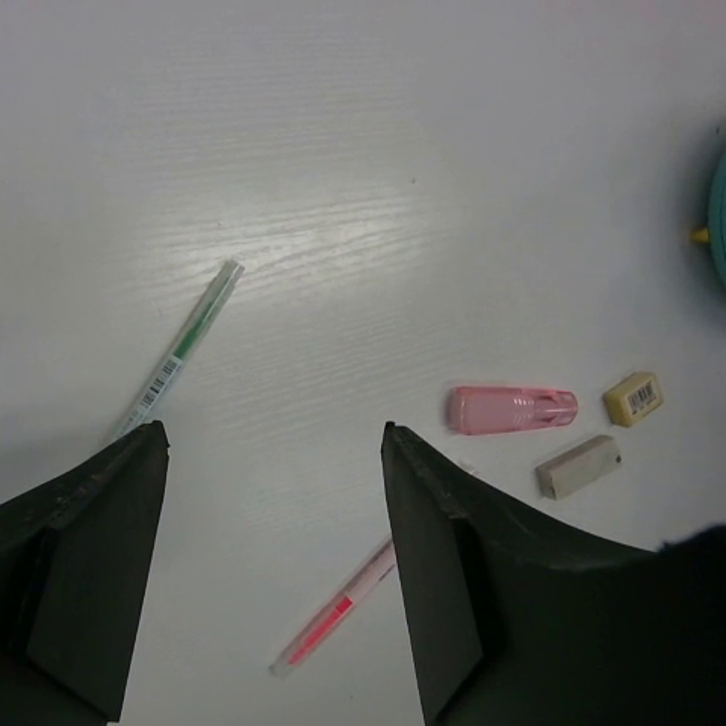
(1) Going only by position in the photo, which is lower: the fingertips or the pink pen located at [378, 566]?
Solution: The pink pen located at [378, 566].
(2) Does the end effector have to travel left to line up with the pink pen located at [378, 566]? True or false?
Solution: False.
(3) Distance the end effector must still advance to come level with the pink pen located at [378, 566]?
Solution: 4.1 centimeters.
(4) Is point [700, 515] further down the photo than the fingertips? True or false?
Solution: True.
